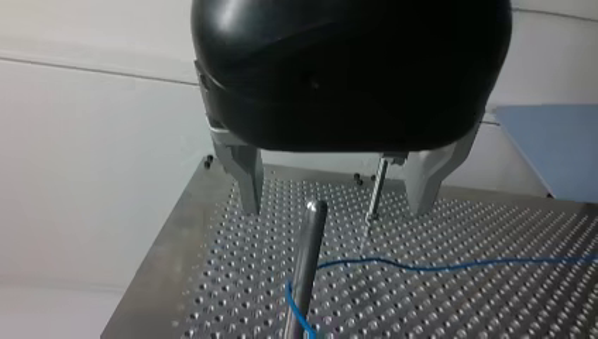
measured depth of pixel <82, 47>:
44.2 inches
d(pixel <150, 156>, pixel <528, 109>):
40.4 inches
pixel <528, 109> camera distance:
45.6 inches
